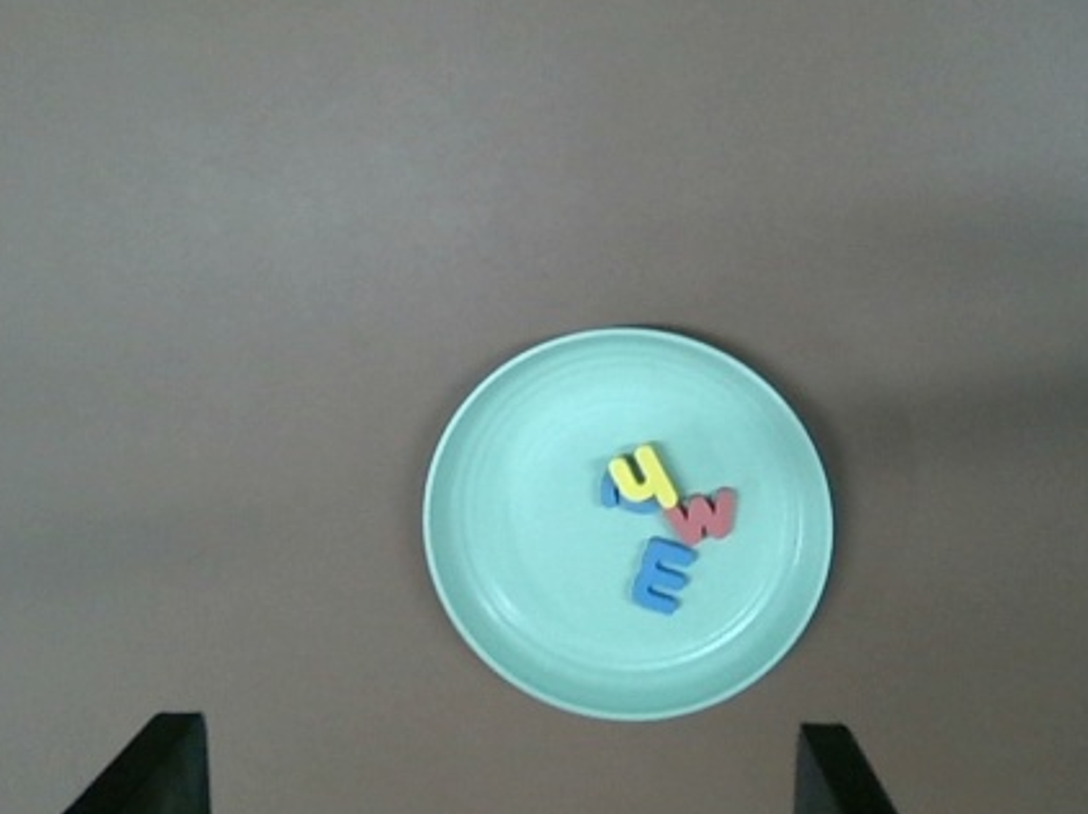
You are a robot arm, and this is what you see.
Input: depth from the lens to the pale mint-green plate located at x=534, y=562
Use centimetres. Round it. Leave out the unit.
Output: 52
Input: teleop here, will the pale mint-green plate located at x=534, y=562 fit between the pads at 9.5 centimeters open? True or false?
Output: false
